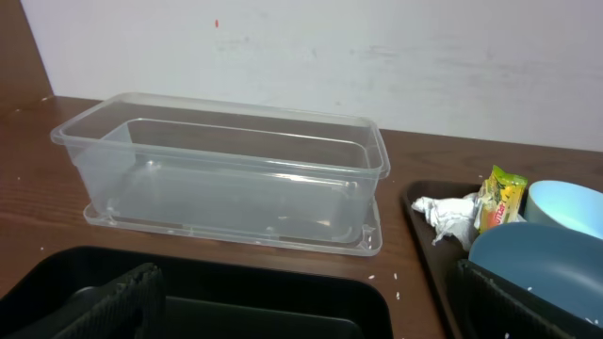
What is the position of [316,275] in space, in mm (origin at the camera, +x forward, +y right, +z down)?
(242, 10, 83)

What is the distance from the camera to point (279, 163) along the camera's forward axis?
10.88 inches

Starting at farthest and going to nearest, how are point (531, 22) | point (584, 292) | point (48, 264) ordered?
point (531, 22) > point (584, 292) > point (48, 264)

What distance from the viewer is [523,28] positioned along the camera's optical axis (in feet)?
1.69

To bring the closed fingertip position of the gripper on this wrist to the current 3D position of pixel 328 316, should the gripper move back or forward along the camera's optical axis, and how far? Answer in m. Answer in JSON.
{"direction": "forward", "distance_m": 0.163}

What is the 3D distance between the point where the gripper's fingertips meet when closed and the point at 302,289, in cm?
16.7

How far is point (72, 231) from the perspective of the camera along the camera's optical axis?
0.32 metres

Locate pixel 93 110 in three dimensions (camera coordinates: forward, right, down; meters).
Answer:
(0.336, -0.233, -0.066)

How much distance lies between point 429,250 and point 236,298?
21.1cm

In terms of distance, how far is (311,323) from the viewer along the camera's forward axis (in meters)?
0.25

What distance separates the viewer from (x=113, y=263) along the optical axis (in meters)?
0.25

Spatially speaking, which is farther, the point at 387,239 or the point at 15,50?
the point at 15,50

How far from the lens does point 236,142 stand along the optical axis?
40.7 centimetres

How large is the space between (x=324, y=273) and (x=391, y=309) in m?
0.07

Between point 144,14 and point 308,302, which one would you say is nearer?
point 308,302

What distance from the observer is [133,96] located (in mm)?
387

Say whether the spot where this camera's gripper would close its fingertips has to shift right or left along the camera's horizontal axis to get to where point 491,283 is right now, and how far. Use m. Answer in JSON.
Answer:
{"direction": "right", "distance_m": 0.047}

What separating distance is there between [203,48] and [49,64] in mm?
316

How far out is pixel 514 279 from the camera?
0.30 meters

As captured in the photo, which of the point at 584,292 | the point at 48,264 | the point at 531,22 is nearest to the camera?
the point at 48,264

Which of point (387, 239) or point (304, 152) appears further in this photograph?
point (304, 152)

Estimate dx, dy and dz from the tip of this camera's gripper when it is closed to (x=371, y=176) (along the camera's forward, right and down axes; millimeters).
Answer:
(183, 63, -28)

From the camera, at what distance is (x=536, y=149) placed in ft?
1.95

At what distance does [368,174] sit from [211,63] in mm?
430

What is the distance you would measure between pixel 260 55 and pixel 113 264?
1.416 feet

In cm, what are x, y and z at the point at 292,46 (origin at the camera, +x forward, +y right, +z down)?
(55.1, -2.0, -22.4)

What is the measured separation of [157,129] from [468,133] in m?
0.57
